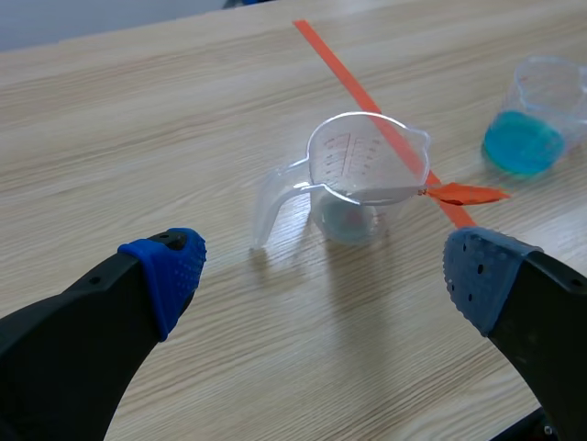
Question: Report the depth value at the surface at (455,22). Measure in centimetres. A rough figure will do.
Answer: 54

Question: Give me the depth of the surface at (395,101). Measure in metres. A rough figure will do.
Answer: 0.44

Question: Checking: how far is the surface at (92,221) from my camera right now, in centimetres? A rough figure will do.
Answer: 33

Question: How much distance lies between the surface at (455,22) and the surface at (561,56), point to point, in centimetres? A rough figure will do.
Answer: 15

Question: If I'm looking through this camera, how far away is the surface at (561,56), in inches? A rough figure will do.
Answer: 20

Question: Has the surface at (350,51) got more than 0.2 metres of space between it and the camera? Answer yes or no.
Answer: Yes.

